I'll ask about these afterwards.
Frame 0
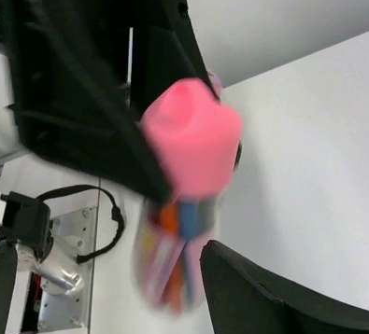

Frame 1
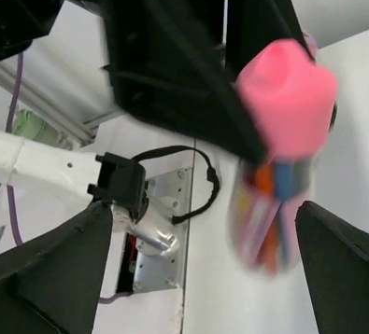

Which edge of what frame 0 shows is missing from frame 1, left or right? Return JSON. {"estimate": "right"}
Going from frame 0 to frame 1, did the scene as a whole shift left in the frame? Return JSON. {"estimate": "no"}
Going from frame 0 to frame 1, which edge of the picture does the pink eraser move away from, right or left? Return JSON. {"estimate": "left"}
